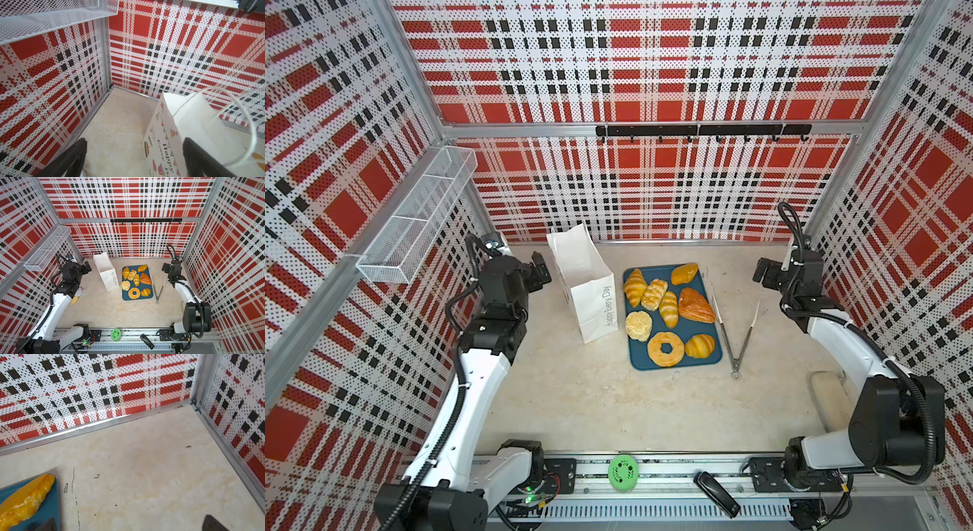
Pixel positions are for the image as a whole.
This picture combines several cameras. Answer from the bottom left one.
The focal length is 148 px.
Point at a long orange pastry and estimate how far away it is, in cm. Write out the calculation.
Location: (17, 507)
Endpoints: (9, 496), (26, 519)
Size in pixels = sqrt((26 - 9)^2 + (519 - 496)^2) = 29 px
Real size ≈ 5.7 cm
Depth = focal length * real size / size in pixels = 148 * 5.7 / 29 = 29.1 cm
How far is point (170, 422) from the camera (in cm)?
41.4
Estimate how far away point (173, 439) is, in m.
0.381
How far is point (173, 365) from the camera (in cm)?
39.9
